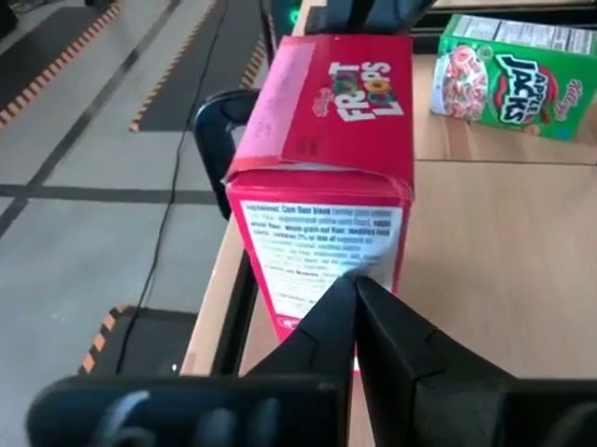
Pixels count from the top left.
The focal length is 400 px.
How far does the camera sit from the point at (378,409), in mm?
79 millimetres

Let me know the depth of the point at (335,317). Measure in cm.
7.8 centimetres

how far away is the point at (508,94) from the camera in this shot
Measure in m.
0.316 metres

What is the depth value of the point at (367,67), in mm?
120 millimetres

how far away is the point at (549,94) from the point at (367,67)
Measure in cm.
25.6 centimetres

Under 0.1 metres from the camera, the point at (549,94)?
no

